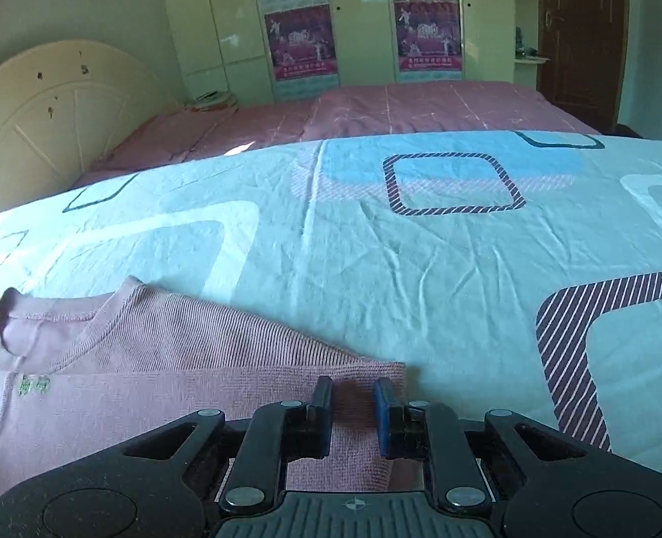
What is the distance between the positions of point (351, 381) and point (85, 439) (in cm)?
13.8

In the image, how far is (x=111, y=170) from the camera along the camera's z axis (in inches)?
48.59

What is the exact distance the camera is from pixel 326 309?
8.03 inches

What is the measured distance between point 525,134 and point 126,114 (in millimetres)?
1775

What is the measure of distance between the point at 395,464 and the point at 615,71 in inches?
133.22

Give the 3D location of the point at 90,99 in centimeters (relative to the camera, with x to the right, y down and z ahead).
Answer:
(-102.8, -73.6, 125.1)

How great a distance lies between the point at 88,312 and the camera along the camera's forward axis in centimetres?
23.2

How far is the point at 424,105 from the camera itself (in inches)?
49.04

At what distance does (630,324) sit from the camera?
0.518ft

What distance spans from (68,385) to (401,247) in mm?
222

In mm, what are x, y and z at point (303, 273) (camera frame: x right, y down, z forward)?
(-17, 3, 229)

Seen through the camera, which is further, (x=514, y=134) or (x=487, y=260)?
(x=514, y=134)

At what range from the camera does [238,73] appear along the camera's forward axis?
2.06 metres

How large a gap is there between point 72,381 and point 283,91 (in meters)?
2.27

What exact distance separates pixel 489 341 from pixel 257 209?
0.21m

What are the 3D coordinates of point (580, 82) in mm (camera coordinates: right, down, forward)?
(1871, -1498, 2186)

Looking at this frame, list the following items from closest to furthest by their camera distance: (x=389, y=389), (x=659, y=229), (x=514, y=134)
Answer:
(x=389, y=389)
(x=659, y=229)
(x=514, y=134)

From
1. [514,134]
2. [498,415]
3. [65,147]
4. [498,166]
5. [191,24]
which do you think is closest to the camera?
[498,415]

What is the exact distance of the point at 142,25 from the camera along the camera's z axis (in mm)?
1573

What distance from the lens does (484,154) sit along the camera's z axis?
330mm

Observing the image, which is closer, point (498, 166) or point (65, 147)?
point (498, 166)

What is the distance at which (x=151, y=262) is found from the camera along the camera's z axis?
0.27m

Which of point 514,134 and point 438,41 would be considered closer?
point 514,134
